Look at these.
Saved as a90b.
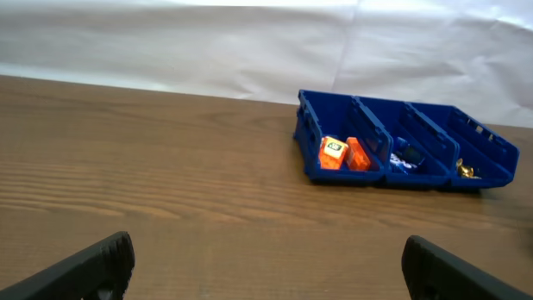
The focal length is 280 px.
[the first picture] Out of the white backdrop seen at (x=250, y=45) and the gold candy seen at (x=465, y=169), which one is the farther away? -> white backdrop
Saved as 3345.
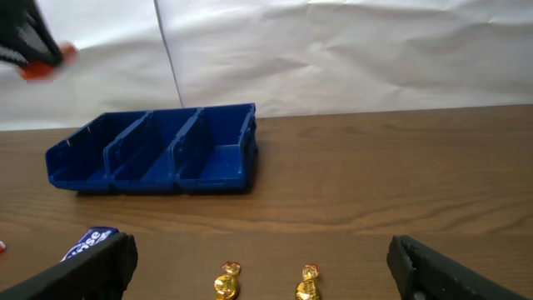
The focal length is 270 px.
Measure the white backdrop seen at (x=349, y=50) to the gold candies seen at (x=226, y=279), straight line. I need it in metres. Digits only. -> 0.456
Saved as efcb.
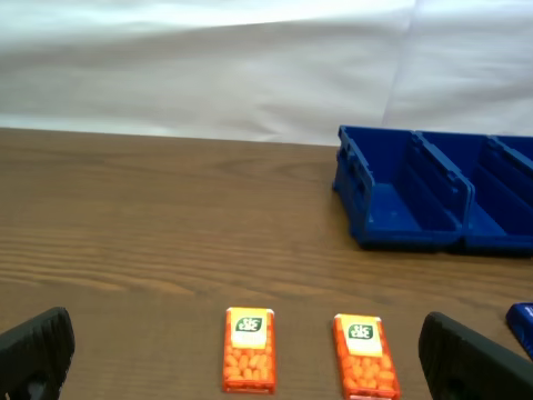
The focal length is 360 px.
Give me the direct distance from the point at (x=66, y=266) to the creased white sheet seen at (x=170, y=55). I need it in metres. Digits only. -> 0.352
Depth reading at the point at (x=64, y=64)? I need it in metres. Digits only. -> 0.542
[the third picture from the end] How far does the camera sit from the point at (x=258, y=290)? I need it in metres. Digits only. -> 0.254
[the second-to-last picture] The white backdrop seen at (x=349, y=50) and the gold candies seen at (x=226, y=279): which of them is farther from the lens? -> white backdrop
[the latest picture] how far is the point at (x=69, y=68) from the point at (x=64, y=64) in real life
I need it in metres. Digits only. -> 0.008
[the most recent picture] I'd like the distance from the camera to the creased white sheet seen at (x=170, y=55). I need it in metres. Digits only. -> 0.536
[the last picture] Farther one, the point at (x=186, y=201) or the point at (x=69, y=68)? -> point at (x=69, y=68)
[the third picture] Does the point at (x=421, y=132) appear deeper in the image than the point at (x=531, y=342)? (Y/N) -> Y
